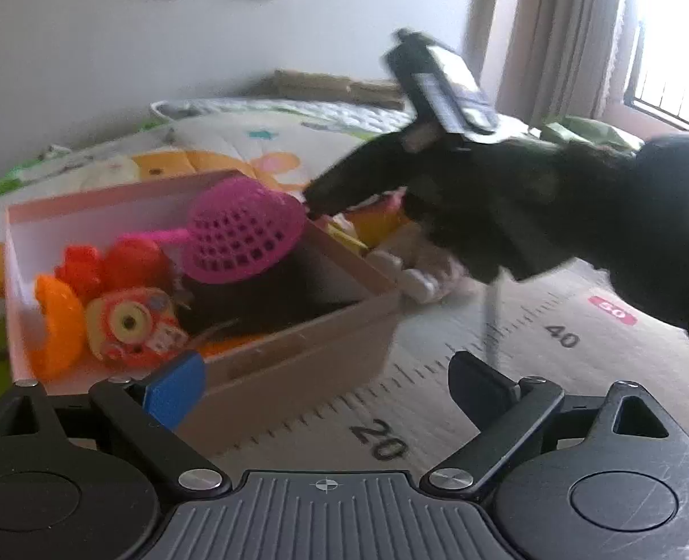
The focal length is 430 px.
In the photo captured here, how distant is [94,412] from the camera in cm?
8.0

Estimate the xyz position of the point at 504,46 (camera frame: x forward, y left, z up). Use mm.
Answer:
(1783, -812, 1139)

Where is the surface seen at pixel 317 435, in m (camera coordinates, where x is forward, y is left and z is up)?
(0.219, 0.014, -0.084)

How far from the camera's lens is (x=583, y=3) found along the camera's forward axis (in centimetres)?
175.9

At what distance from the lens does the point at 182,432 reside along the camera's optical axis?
170mm

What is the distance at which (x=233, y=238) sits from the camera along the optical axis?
23.0cm

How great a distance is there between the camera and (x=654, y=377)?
297 mm

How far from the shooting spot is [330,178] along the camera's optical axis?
0.286 meters

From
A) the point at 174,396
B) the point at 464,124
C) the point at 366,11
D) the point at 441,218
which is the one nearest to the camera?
the point at 174,396

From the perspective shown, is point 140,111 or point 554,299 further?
point 140,111

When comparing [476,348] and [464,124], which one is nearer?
[464,124]

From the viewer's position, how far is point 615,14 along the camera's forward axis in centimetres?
165.2

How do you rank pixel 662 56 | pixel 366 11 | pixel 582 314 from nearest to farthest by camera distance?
pixel 582 314 → pixel 366 11 → pixel 662 56

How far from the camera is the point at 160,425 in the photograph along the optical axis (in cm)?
7.5

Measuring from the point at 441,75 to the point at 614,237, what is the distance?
15.8 cm

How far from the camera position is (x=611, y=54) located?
1.773 meters

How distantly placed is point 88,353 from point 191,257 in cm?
8.9

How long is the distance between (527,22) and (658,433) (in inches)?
100.06

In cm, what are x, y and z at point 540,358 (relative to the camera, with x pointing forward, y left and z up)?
(30.6, -15.3, -6.3)

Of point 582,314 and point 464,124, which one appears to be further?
point 582,314

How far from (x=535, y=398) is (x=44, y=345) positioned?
22.7 cm

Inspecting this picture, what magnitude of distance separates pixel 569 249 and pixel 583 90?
7.631ft

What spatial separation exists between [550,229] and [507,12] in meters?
1.990
